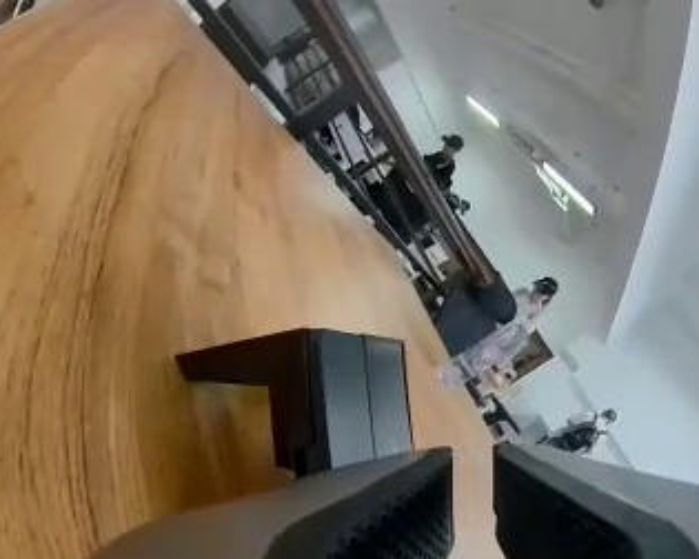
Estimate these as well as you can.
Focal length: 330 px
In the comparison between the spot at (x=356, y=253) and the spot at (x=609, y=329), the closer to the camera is the spot at (x=356, y=253).
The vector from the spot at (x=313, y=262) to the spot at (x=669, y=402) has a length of 4.62 metres.
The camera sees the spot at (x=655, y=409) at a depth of 2.74 metres.
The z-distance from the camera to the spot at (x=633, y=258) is 1.76 metres.
